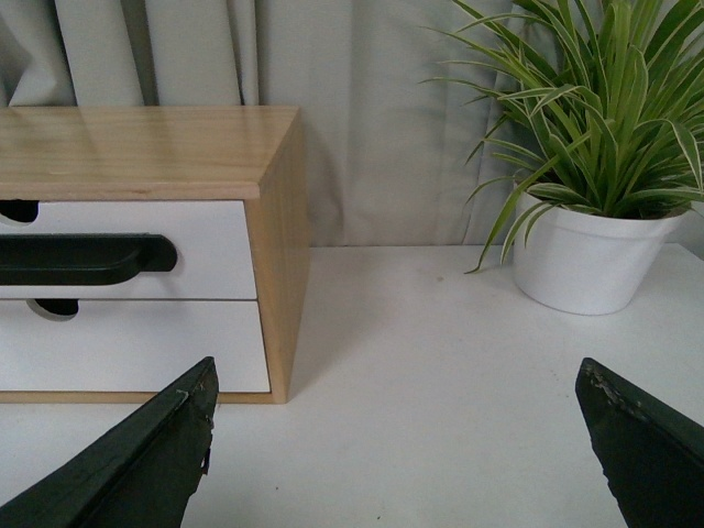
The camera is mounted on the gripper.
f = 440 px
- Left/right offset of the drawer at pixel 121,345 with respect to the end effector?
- Roughly 19.7 cm left for the drawer at pixel 121,345.
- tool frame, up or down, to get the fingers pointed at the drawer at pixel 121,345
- To aim directly at the drawer at pixel 121,345, the end effector must shift, in its own frame, down.
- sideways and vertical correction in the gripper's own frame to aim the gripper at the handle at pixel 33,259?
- Aligning the claw with the handle at pixel 33,259 in the gripper's own frame takes 22.0 cm left and 6.9 cm down.
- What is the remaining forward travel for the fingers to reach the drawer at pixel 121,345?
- About 19.9 cm.
